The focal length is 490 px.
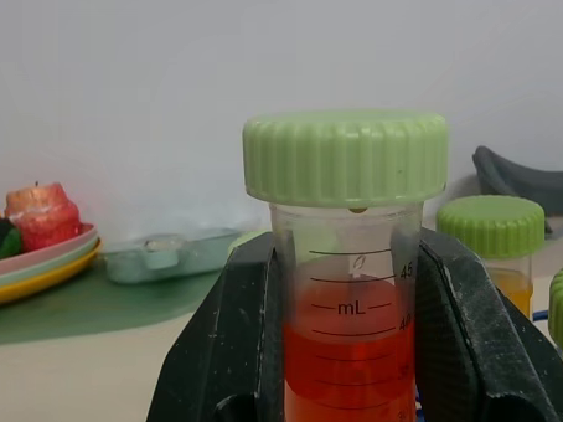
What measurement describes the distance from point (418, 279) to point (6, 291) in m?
0.457

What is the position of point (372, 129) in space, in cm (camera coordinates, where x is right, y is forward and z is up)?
(1.3, 6.6, 1.1)

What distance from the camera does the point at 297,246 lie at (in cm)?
8.0

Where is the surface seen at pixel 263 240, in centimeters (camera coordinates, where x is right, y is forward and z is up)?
(-0.3, 9.3, -0.6)

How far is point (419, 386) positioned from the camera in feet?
0.280

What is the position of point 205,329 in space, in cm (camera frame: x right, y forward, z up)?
(-1.0, 6.8, -1.6)

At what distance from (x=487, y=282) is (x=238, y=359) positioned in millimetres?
39

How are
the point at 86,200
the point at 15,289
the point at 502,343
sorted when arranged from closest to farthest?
the point at 502,343, the point at 15,289, the point at 86,200

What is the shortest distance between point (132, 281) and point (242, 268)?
42.7cm

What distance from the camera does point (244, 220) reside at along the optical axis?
607mm

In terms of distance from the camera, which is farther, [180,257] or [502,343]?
[180,257]

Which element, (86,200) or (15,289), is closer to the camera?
(15,289)

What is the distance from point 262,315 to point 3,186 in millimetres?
625

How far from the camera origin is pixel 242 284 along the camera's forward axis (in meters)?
0.076

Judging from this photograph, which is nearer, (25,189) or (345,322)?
(345,322)

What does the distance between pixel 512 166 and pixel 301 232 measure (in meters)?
0.559

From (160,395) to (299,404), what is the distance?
0.118 ft

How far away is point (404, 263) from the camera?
7.9 cm

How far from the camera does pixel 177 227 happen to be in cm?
61.0

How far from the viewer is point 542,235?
0.166 meters

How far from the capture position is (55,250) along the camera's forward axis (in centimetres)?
47.8

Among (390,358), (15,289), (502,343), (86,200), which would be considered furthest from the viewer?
(86,200)

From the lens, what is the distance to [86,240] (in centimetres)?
52.6
